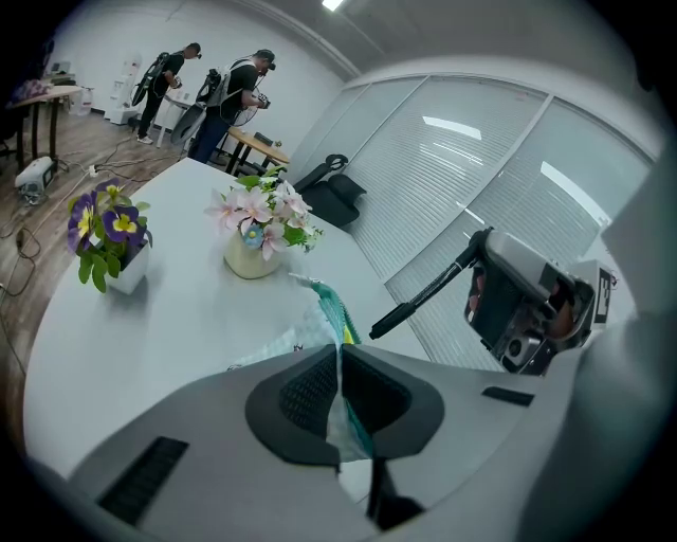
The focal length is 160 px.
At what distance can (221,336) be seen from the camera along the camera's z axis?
20.2 centimetres

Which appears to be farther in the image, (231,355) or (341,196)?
(341,196)

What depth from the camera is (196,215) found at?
311 millimetres

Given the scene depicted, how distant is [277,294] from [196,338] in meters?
0.18

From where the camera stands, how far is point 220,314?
0.22 m

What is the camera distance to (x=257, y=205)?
0.23m

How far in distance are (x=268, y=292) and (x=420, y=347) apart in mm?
622

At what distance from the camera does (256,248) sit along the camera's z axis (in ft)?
0.87

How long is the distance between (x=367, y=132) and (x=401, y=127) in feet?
1.30

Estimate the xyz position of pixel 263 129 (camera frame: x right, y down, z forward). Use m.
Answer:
(-1.342, -2.538, 2.234)

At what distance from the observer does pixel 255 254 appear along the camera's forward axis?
27.8cm

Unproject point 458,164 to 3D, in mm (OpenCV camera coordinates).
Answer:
(645, -550, 641)

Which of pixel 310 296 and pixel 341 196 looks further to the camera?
pixel 341 196

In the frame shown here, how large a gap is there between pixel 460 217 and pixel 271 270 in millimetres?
807

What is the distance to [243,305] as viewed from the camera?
26.4 cm

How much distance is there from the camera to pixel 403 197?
0.86m

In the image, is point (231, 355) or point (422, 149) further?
point (422, 149)

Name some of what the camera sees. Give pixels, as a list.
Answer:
- pen (422, 302)
- fabric (324, 319)
